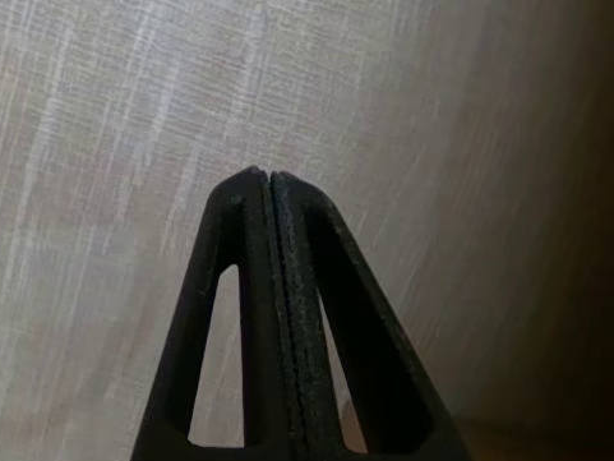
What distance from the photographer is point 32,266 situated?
8.82 inches

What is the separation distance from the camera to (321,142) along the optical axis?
23.9 centimetres

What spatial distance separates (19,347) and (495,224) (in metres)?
0.146

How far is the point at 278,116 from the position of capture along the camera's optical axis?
0.234 metres

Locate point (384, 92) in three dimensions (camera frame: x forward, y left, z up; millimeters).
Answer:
(241, -21, 39)

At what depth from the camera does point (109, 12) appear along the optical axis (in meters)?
0.215

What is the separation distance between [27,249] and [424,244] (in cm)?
11.7

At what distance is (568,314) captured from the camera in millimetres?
276

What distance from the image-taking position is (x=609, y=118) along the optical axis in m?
0.263

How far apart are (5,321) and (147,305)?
0.040 metres

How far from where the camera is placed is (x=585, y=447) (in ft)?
0.946

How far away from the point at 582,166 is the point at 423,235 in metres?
0.054

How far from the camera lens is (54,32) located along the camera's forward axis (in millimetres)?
213

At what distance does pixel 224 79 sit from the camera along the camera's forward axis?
228 mm

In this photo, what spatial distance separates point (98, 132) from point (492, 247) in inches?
4.85

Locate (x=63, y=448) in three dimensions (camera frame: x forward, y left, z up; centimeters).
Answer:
(23.6, 7.2, -6.4)

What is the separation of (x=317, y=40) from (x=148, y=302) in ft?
0.287

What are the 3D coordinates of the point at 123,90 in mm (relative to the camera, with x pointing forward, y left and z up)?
(221, 51, 38)
